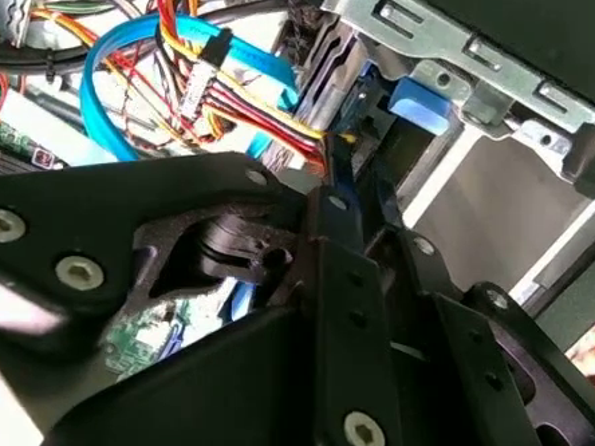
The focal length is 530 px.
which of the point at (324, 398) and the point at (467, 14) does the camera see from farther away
The point at (467, 14).

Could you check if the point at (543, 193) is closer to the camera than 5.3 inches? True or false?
False.

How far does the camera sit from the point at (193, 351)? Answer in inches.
3.0 inches.

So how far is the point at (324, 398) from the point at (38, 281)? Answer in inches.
1.5 inches.

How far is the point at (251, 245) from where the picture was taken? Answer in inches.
4.4 inches.

